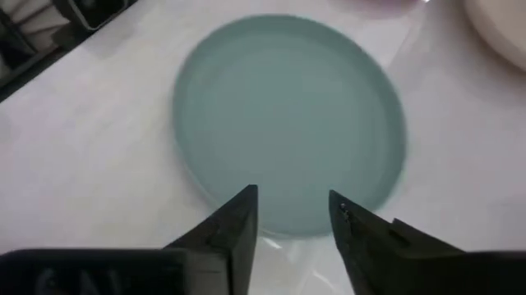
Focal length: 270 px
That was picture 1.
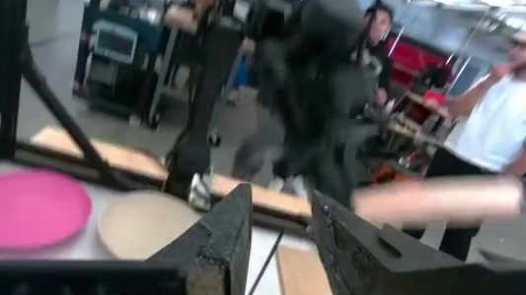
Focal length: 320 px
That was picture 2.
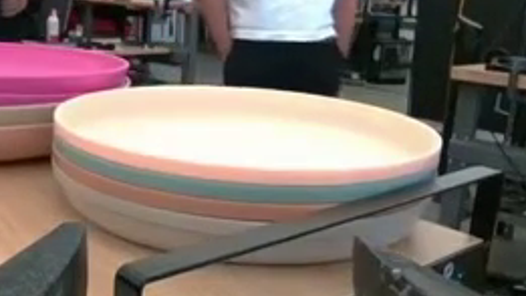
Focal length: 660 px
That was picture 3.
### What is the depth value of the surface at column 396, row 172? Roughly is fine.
28 centimetres

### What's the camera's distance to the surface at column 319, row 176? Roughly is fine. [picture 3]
26 centimetres

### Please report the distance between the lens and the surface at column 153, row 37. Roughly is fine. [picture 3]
404 centimetres

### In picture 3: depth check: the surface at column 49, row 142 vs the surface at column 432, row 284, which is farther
the surface at column 49, row 142

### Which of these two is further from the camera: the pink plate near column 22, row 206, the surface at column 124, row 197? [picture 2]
the surface at column 124, row 197

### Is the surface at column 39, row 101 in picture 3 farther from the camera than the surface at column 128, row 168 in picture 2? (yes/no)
no

